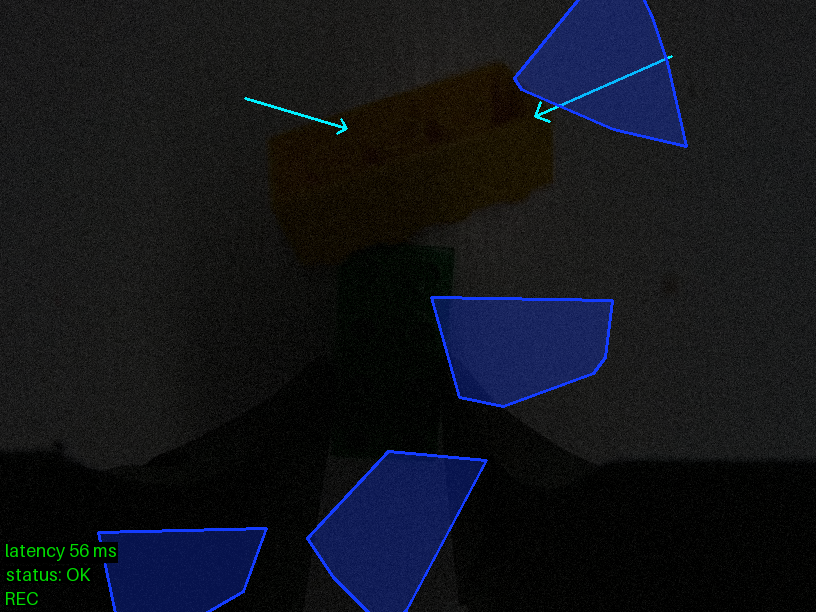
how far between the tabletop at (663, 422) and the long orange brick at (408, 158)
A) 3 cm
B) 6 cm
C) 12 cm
C)
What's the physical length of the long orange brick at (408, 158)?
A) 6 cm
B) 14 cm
A)
